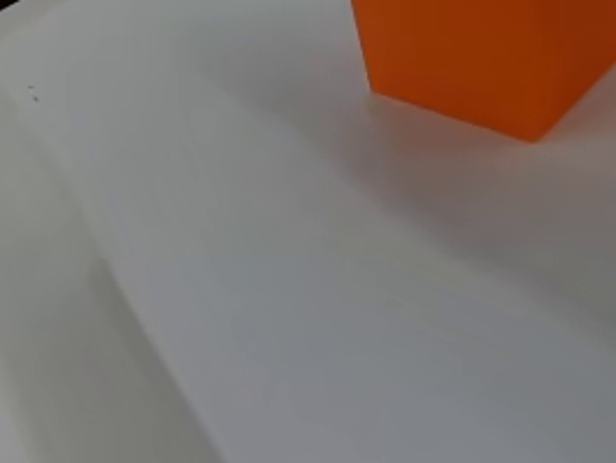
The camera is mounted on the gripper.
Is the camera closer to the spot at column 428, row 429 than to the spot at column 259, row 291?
yes
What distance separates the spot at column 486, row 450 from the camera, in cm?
About 22.7 cm.
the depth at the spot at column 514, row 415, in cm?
The spot at column 514, row 415 sits about 23.3 cm away.
